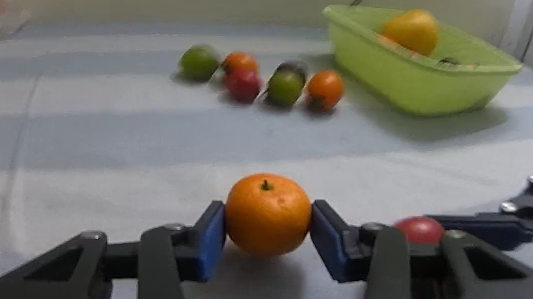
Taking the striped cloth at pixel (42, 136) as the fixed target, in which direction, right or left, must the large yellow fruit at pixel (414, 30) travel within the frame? Left
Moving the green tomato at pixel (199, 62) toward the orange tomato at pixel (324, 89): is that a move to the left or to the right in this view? Right
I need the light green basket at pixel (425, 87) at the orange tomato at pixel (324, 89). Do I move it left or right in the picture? Left
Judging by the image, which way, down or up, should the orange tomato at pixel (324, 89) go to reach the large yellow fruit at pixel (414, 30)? Up
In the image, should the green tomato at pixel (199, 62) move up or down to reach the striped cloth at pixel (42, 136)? Down
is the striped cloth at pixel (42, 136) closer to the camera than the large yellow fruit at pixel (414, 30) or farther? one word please Closer
